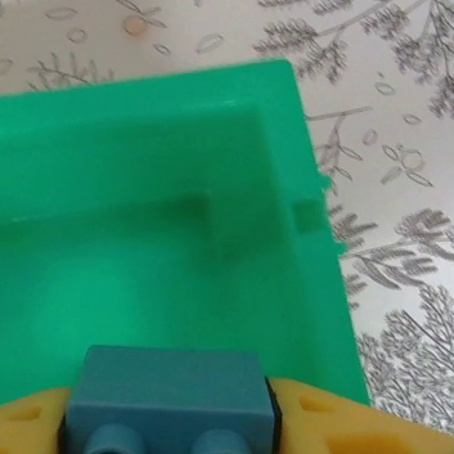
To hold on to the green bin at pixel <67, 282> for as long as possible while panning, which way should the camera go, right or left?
Left.
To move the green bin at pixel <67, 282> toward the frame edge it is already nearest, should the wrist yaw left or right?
Right.
